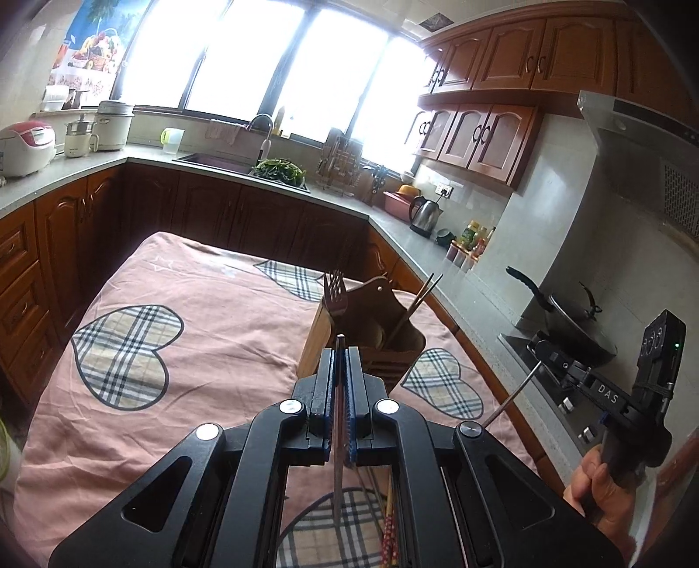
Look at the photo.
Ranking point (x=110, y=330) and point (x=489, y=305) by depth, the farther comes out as point (x=489, y=305).
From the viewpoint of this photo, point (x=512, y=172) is 86.4 centimetres away.
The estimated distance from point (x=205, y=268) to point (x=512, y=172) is 114.5 centimetres.
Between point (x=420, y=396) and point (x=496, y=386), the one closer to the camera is point (x=420, y=396).
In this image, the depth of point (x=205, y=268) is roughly 53.8 centimetres.
